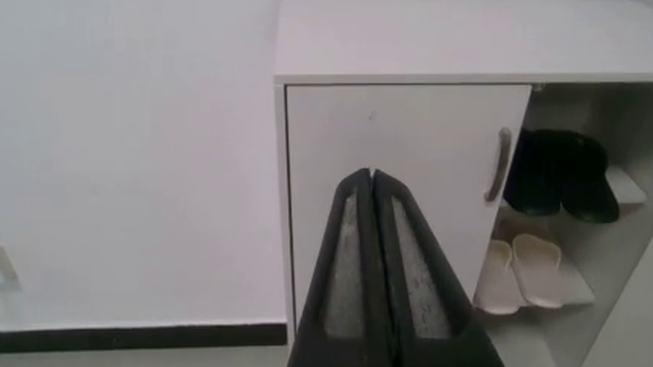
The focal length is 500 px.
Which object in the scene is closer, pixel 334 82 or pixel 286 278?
pixel 334 82

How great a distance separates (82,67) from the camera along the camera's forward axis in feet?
2.190

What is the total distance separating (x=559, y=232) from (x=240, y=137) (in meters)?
0.543

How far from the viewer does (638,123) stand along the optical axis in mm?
633

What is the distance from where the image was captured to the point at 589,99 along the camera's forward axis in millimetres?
744

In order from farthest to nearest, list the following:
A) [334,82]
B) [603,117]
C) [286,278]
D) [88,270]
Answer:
[88,270] → [603,117] → [286,278] → [334,82]

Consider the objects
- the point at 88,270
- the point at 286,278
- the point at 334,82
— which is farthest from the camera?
the point at 88,270

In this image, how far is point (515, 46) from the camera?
481mm

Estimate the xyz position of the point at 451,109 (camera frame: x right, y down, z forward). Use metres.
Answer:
(0.113, -0.066, 0.452)

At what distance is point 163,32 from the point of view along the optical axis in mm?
649

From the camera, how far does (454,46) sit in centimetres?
47.6

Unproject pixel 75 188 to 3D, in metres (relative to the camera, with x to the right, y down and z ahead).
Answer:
(-0.388, 0.009, 0.771)

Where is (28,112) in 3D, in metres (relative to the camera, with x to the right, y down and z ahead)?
(-0.414, -0.097, 0.698)

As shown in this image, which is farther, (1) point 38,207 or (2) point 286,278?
(1) point 38,207

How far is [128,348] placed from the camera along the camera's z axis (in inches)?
38.30

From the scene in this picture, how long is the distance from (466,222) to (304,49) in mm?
247

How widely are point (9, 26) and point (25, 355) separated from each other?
66.9 centimetres

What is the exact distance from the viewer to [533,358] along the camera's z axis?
86.0cm

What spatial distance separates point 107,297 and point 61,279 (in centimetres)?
8.4

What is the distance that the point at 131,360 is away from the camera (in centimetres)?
96.7

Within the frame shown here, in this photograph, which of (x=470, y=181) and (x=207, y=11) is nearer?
(x=470, y=181)

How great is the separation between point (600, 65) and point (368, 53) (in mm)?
208

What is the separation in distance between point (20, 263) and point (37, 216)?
4.65 inches
